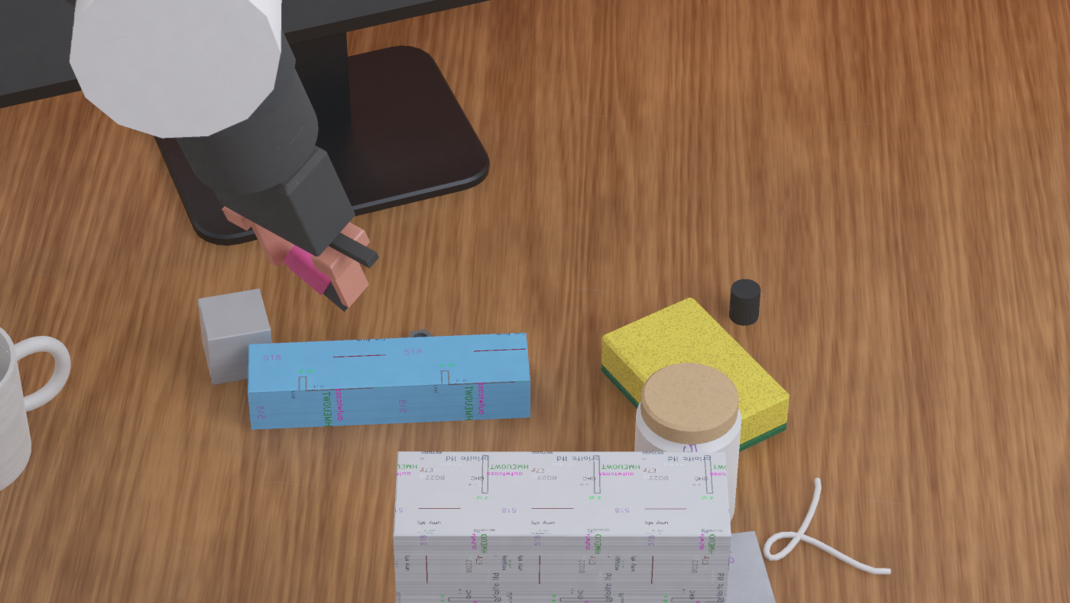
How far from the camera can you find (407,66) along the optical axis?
2036mm

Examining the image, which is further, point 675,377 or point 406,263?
point 406,263

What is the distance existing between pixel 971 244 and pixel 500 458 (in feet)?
1.861

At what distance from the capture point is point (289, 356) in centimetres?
176.8

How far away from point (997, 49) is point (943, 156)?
0.140 metres

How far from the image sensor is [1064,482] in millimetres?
1736

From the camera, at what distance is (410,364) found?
1763 mm

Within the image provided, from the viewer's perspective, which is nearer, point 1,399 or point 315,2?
point 1,399

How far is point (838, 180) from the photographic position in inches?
77.00

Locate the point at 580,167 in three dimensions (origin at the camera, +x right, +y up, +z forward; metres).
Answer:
(0.033, 0.097, 1.966)

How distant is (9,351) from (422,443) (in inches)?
10.62

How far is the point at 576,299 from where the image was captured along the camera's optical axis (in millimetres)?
1862

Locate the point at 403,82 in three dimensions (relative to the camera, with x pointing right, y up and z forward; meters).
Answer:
(-0.098, 0.163, 2.022)

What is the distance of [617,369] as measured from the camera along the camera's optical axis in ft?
5.859

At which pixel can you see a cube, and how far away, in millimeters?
(231, 332), 1776 millimeters

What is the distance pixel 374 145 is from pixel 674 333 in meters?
0.305

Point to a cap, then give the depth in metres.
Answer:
(744,302), 1.828 metres

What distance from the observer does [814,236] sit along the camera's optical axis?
1911 millimetres

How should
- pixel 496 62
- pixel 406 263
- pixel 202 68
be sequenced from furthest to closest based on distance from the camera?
pixel 496 62
pixel 406 263
pixel 202 68
